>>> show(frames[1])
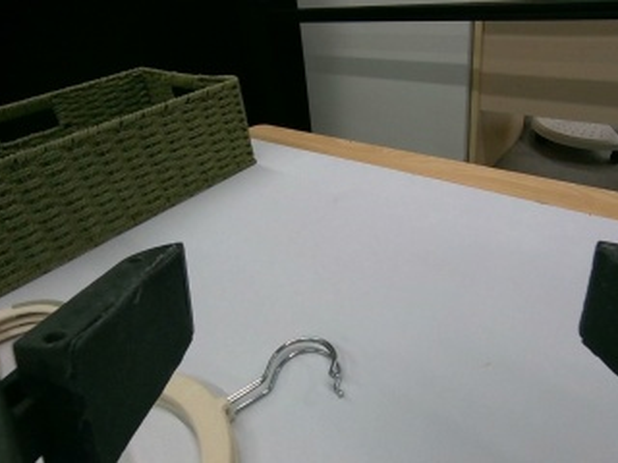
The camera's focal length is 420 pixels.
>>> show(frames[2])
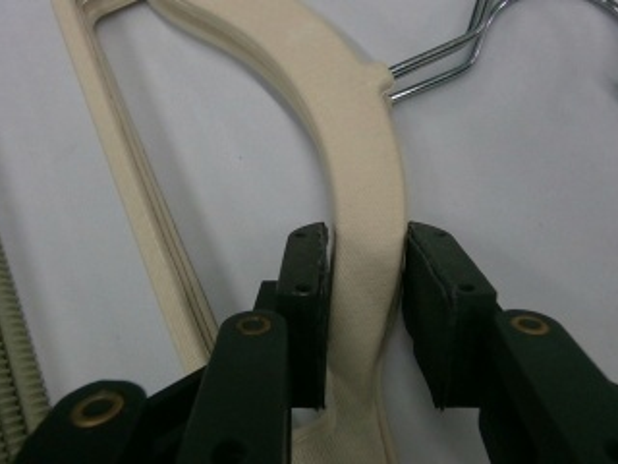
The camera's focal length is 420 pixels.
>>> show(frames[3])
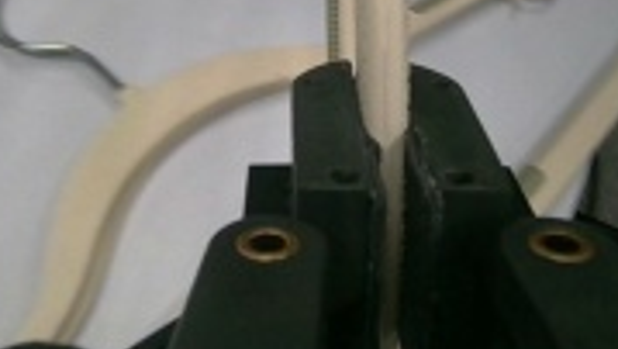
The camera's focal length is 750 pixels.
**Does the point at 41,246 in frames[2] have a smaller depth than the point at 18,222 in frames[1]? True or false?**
true

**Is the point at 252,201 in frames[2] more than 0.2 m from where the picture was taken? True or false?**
false

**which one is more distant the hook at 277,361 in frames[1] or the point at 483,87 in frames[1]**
the point at 483,87 in frames[1]

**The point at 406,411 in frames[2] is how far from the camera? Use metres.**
0.09 m

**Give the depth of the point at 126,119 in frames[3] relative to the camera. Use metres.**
0.26 m

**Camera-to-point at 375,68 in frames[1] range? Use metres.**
1.61 m

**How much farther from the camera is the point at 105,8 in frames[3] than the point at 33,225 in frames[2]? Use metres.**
0.15 m

